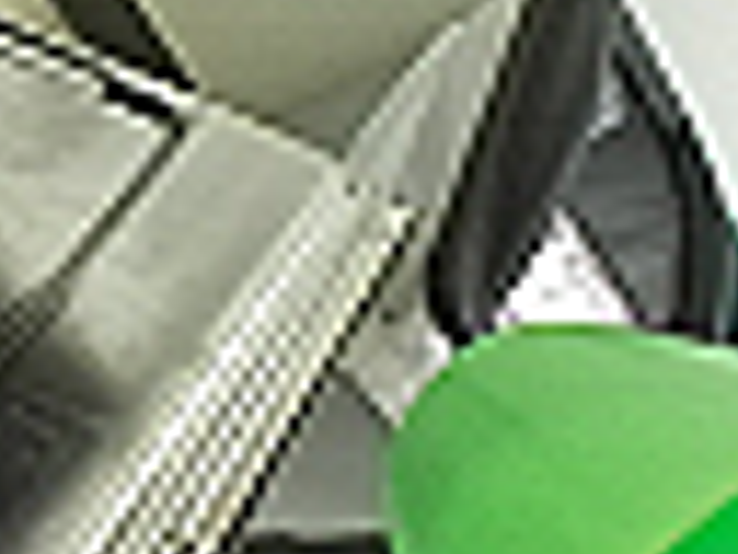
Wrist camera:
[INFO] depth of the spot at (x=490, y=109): 78.2 cm
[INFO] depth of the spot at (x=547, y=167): 73.8 cm
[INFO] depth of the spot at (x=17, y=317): 50.8 cm
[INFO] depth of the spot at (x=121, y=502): 43.4 cm
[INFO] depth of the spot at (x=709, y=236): 98.2 cm
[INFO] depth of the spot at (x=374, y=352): 71.4 cm
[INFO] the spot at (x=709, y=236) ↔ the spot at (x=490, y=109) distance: 30.7 cm
